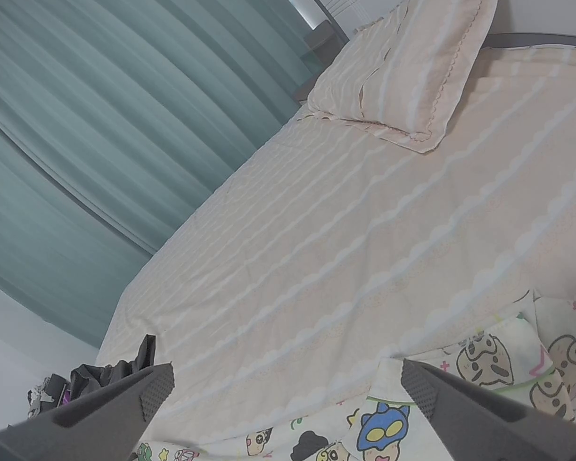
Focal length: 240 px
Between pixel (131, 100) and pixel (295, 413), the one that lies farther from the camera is pixel (131, 100).
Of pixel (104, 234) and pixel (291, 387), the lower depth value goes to pixel (291, 387).
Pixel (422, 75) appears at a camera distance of 34.6cm.
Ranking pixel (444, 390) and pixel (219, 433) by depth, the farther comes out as pixel (219, 433).
